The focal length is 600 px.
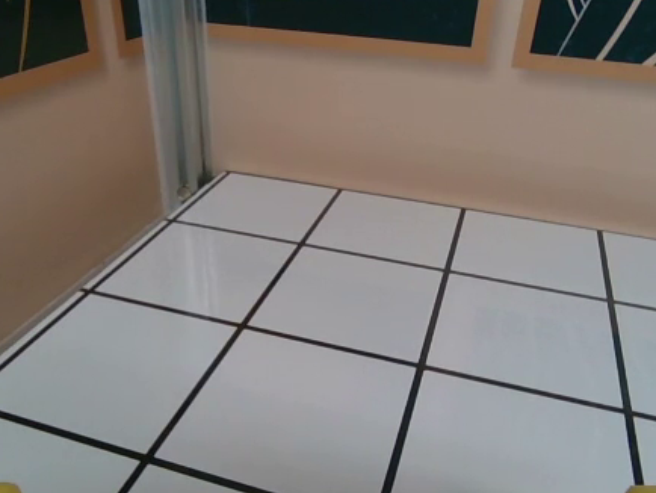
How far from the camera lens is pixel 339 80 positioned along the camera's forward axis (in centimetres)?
49.1

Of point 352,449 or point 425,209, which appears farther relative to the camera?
point 425,209

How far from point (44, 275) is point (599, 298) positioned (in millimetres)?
358

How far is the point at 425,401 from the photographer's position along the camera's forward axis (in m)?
0.282

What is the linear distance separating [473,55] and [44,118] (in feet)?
0.993

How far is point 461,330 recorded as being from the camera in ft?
1.097

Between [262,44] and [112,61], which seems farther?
[262,44]

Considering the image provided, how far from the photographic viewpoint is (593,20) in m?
0.422

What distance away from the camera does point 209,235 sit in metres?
0.424

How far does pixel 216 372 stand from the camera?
0.296 metres

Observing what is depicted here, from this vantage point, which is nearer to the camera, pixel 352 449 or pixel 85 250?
pixel 352 449

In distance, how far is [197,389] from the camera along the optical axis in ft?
0.940

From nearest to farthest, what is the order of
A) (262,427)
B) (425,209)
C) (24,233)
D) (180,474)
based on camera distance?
(180,474)
(262,427)
(24,233)
(425,209)

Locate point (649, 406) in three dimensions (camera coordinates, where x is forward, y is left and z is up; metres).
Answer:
(0.285, -0.155, -0.077)

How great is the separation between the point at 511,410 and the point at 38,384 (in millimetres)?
228

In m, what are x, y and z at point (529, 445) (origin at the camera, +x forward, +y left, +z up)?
(0.260, -0.090, -0.088)

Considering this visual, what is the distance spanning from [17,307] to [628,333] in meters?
0.369

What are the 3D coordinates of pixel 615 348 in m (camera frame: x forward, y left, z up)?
(0.324, -0.157, -0.056)

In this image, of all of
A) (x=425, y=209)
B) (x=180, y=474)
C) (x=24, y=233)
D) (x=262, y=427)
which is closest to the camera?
(x=180, y=474)

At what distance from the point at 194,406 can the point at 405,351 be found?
0.374 feet

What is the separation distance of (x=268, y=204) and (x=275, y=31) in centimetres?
14.1

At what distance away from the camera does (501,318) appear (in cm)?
34.5

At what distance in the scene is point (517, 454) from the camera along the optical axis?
25.5 centimetres
